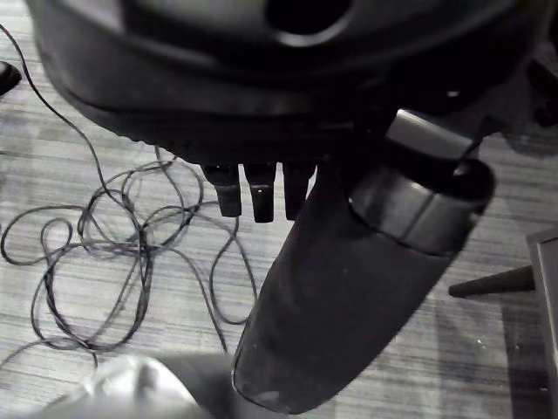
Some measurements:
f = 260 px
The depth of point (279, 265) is 90 mm.
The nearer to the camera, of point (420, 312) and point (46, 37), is point (46, 37).
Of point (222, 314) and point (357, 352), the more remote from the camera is point (222, 314).
